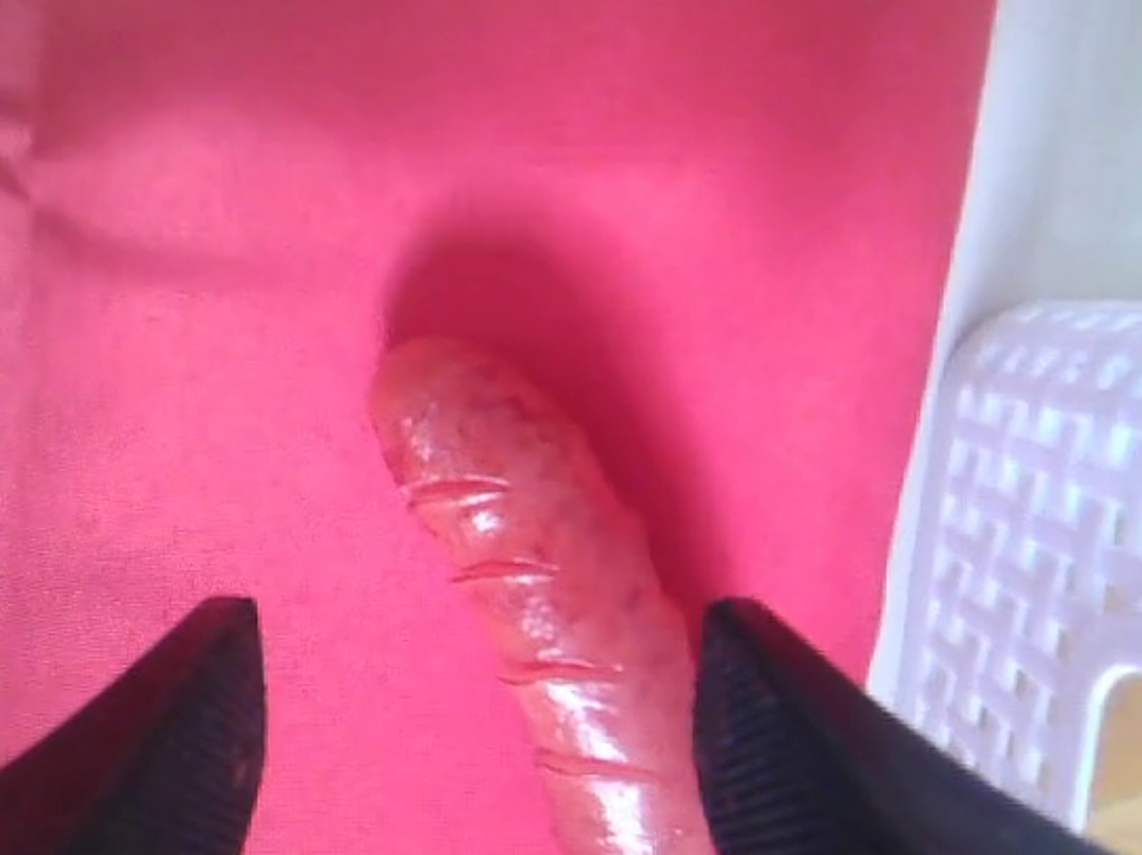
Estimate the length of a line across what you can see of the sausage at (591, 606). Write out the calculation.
Real size ≈ 2.5 cm
Endpoints: (497, 649), (656, 577)
Apparent size = √((656 - 497)² + (649 - 577)²) = 175 px
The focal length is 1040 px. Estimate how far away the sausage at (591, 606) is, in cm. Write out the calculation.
Depth = focal length · real size / apparent size = 1040 · 2.5 / 175 = 14.9 cm
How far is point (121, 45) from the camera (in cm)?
14.8
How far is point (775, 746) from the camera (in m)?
0.09
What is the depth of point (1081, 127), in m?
0.17
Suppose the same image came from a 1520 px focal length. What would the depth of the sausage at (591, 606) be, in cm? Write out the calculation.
Depth = focal length · real size / apparent size = 1520 · 2.5 / 175 = 21.7 cm
